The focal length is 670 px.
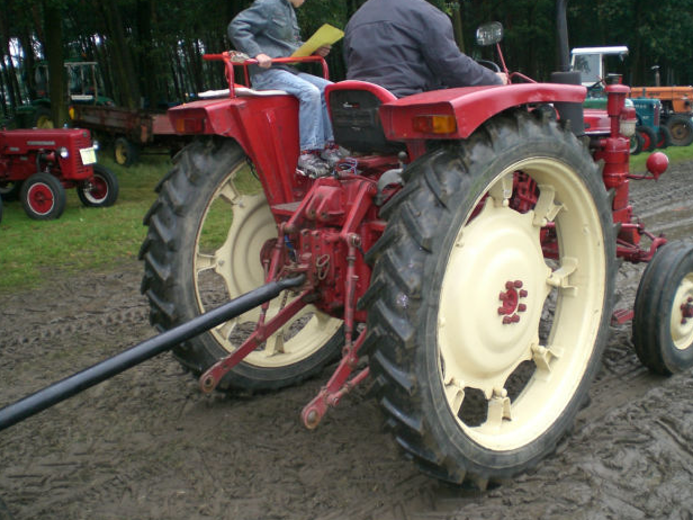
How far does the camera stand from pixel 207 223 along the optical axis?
26.4ft

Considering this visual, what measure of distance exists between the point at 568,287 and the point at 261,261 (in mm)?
1557

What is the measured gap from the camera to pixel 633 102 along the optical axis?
15.7 m

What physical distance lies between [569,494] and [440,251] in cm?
110

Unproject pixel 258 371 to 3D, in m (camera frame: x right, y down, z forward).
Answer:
(-0.46, 0.58, 3.52)

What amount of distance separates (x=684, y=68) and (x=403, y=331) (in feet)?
95.5

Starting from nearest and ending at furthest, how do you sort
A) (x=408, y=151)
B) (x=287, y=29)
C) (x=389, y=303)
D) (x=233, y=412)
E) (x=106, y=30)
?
1. (x=389, y=303)
2. (x=408, y=151)
3. (x=233, y=412)
4. (x=287, y=29)
5. (x=106, y=30)

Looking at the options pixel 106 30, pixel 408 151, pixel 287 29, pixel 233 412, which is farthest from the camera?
pixel 106 30

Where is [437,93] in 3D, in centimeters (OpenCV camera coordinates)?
(34, -63, 257)

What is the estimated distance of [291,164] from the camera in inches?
133

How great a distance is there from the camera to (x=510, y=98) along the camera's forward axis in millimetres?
2529

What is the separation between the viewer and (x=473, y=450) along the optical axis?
2509 millimetres

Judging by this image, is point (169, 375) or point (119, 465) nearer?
point (119, 465)

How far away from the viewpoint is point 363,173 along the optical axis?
3221mm

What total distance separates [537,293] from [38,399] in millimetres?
1990

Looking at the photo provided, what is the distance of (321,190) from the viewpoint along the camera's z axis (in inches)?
118

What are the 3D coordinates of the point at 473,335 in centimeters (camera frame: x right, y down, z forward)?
(50, 30, 267)

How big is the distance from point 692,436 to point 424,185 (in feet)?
5.64

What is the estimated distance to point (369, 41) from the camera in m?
3.09

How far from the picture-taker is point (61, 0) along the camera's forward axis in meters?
11.9

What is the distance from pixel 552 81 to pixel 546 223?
0.88 m

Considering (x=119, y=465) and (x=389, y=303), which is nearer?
(x=389, y=303)

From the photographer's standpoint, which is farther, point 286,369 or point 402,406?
point 286,369
